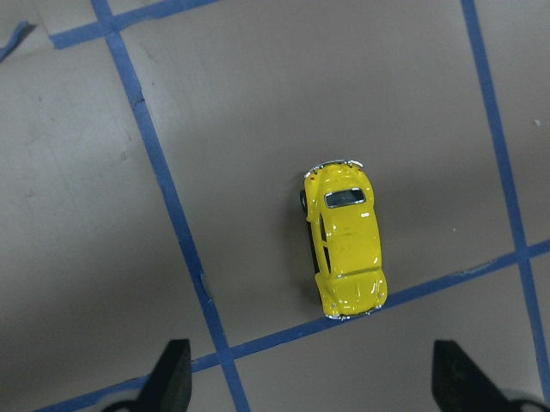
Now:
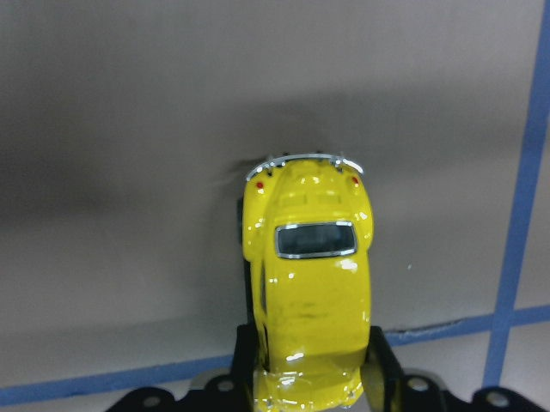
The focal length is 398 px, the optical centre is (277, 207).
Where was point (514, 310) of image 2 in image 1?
[527, 247]
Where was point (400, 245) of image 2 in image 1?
[445, 217]
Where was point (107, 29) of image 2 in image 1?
[284, 139]
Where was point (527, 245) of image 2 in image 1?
[520, 204]
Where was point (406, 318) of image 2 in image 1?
[462, 263]
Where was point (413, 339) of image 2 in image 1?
[470, 275]
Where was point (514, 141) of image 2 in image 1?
[491, 148]
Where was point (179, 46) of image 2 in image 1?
[316, 140]
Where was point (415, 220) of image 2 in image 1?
[450, 201]
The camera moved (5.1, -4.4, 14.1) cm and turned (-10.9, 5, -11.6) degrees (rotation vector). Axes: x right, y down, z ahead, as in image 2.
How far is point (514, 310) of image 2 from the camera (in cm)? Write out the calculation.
Same point in image 1: (527, 247)
Lens distortion: small
Corrected for the turn = (527, 247) rotated by (10.9, -5, 11.6) degrees = (474, 215)
Parallax in y = 215 − 310 = -95 px
Pixels from centre = 215 − 207 = 8 px
Depth = (focal length × move down − pixels from centre × move ahead) / parallax = (398 × (-4.4) − 8 × 14.1) / (-95) = (-1751.2 − 112.8) / (-95) = -1864 / (-95) = 19.6 cm
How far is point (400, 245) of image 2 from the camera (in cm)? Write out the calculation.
Same point in image 1: (445, 217)
Lens distortion: small
Corrected for the turn = (445, 217) rotated by (10.9, -5, 11.6) degrees = (409, 172)
Parallax in y = 172 − 245 = -73 px
Pixels from centre = 172 − 207 = -35 px
Depth = (focal length × move down − pixels from centre × move ahead) / parallax = (398 × (-4.4) − (-35) × 14.1) / (-73) = (-1751.2 − (-493.5)) / (-73) = -1257.7 / (-73) = 17.2 cm
